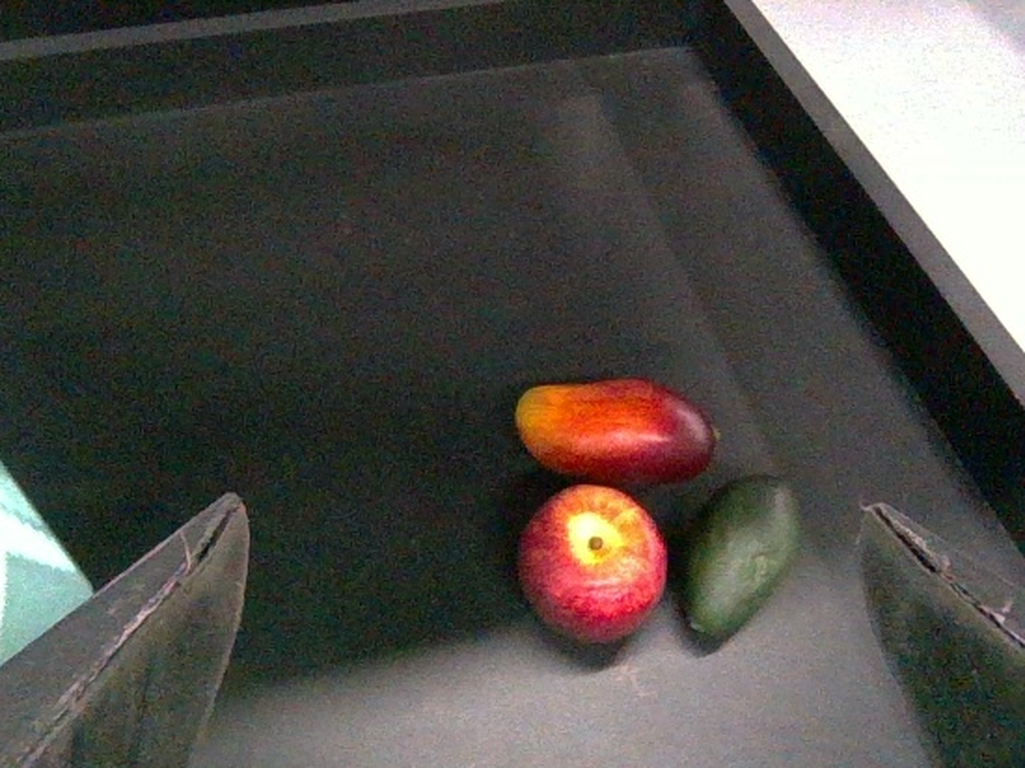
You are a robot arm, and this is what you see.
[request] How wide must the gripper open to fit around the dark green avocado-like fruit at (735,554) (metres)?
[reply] 0.05
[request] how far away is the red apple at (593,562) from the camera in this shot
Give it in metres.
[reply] 0.39
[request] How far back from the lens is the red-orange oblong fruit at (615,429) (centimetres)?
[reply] 45
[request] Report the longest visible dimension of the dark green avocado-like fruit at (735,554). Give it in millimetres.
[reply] 98
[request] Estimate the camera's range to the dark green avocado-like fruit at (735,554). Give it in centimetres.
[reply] 41
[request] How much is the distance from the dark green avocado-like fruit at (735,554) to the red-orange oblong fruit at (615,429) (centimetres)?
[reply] 10
